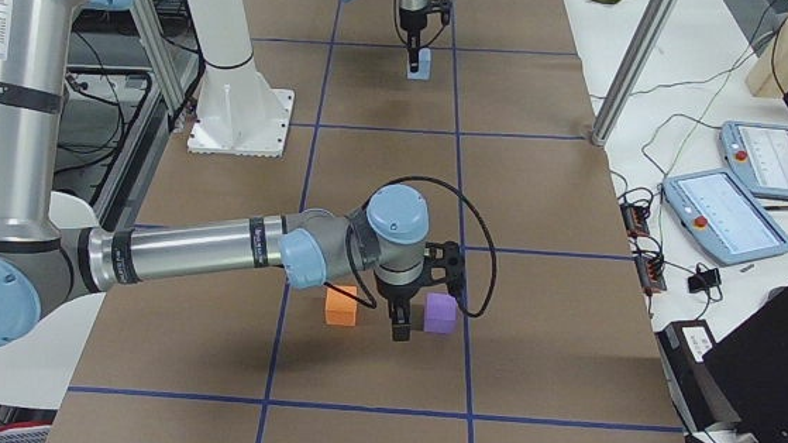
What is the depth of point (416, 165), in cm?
139.3
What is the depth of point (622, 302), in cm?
115.1
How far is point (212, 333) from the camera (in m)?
1.105
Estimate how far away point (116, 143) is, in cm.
244.4
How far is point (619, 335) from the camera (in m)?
1.104
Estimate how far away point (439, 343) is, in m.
1.093
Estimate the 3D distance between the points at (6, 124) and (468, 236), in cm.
95.1
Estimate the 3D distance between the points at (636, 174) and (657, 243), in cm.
27.3
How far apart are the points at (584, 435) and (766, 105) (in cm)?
141.6
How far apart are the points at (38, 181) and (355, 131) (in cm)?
98.3
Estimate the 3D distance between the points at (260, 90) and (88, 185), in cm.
133.9
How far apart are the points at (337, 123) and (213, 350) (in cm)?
74.2
